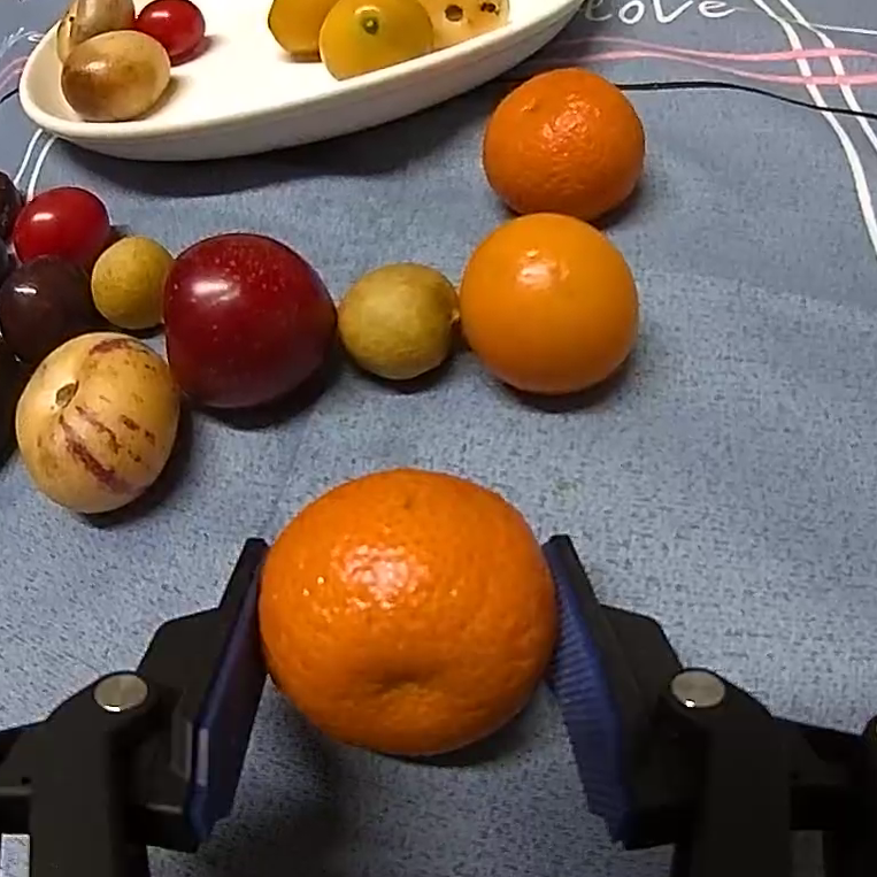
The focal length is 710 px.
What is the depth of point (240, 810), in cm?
10.5
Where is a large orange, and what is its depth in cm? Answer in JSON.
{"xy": [406, 605], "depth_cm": 8.9}
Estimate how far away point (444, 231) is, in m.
0.190
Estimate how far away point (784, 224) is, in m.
0.175
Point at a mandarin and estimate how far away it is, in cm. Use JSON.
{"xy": [566, 144], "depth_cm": 16.6}
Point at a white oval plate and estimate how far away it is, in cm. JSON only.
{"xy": [233, 81], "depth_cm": 26.3}
